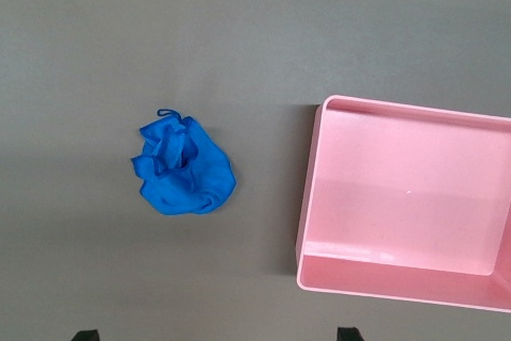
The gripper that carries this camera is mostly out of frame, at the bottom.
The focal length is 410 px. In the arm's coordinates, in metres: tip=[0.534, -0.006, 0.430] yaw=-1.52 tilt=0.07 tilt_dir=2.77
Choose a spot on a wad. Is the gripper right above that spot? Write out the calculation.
Wad: pixel (182, 167)
Where the gripper would land: (243, 175)
Offset right in the image ~ -0.082 m
Offset up in the image ~ 0.017 m
Image right, in the arm's axes = (cos(yaw), sin(yaw)) = (cos(-1.52), sin(-1.52)) = (0.051, -0.999)
Image up, in the arm's axes = (-sin(yaw), cos(yaw)) = (0.999, 0.051)
Move = offset right * image right + offset up * image up = -0.082 * (0.051, -0.999) + 0.017 * (0.999, 0.051) = (0.013, 0.083) m
New position = tip + move = (0.534, -0.006) + (0.013, 0.083) = (0.547, 0.077) m
Distance to move = sqrt(0.013**2 + 0.083**2) = 0.084 m
Lined up (within 0.02 m)? 0.084 >= 0.02, so no
